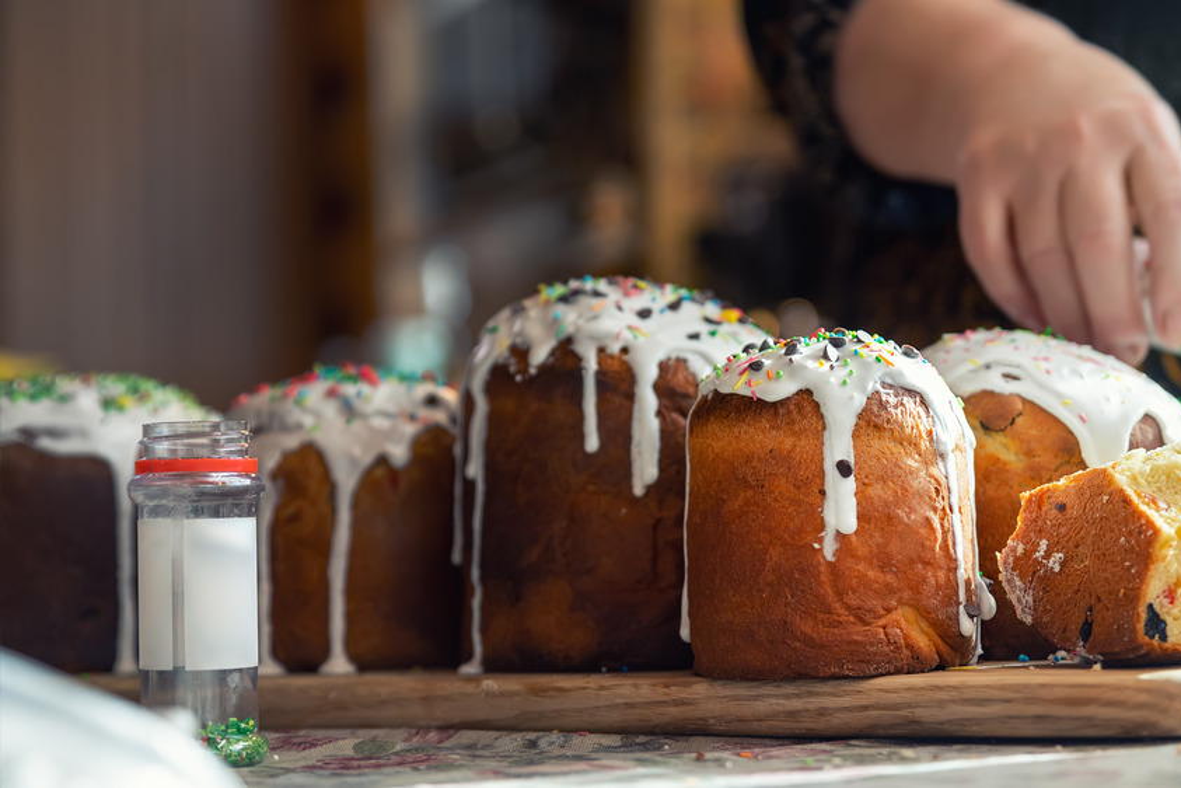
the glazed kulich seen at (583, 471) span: 129 mm
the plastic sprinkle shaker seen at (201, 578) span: 93 mm
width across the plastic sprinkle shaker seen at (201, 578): 33 mm
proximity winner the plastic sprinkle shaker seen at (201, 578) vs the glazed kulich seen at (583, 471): The plastic sprinkle shaker
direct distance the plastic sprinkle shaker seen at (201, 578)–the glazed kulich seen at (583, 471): 139 mm
